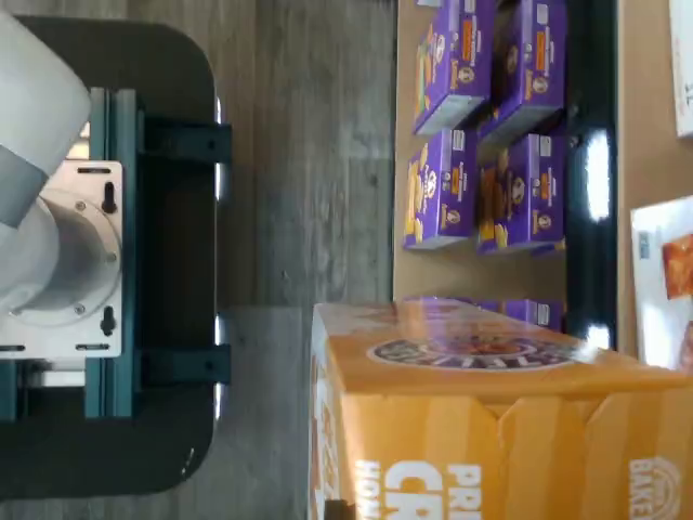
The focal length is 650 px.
Straight-line distance, point <378, 148> to point <181, 298> in centimetres? Format: JSON

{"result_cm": 51.3}

Kindly provide the distance between point <61, 273> and point <412, 294>. (in centimetres) Format: JSON

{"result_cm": 57.4}

which one is more distant point <156, 200> or point <479, 205>
Format: JSON

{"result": "point <479, 205>"}

Guess how far point <181, 298> is from the lens. (in centimetres) Format: JSON

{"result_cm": 71.1}

How far back from the lens is point <280, 432> in centimetres? Format: JSON

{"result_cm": 105.0}

